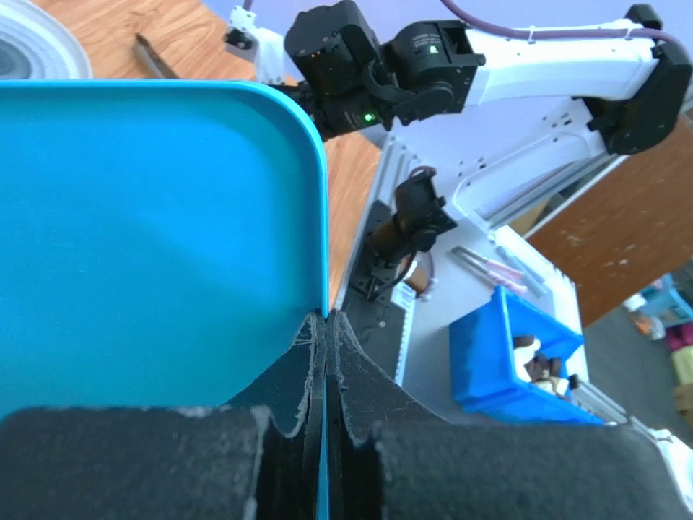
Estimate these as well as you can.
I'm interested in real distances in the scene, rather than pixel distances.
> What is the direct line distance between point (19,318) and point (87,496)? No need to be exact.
6 inches
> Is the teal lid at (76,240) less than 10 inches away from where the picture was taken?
yes
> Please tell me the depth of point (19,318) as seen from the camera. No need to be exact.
6 inches
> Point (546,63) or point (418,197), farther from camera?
point (418,197)
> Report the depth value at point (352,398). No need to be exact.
3 inches
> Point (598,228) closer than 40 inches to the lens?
no
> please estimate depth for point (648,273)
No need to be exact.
102 inches
